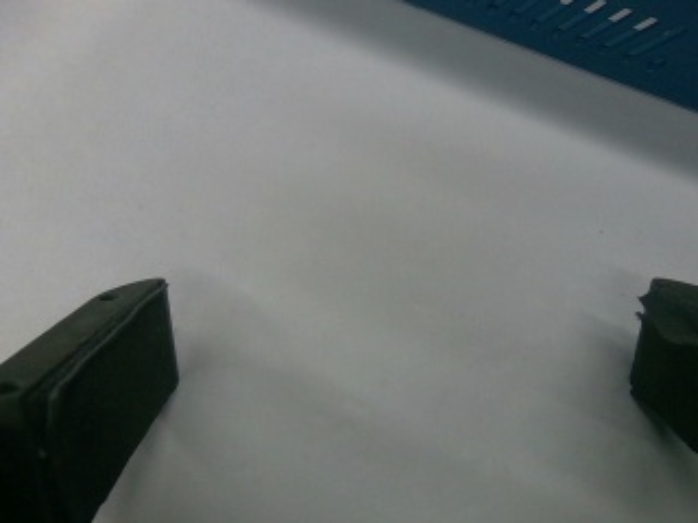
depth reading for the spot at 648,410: 93 millimeters
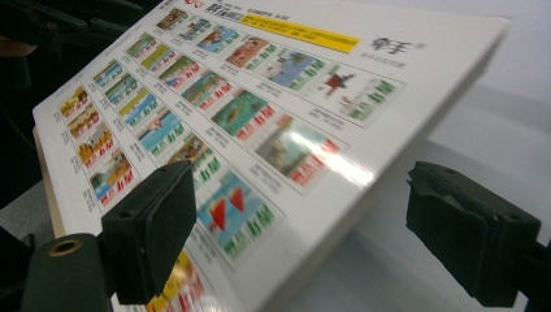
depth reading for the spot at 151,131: 176 millimeters
